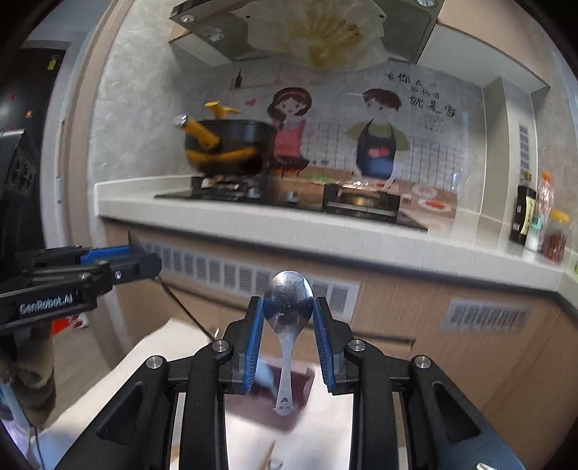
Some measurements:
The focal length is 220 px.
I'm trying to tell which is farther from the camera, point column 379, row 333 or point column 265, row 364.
point column 379, row 333
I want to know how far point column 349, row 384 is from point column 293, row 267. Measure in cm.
approx. 34.5 centimetres
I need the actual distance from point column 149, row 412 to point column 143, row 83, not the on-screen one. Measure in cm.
approx. 97.4 centimetres
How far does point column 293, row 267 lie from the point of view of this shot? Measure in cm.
approx. 41.1 centimetres
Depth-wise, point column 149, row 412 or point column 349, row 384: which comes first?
point column 149, row 412
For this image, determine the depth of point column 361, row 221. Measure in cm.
approx. 37.5 centimetres
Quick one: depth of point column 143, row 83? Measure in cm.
approx. 54.0 centimetres
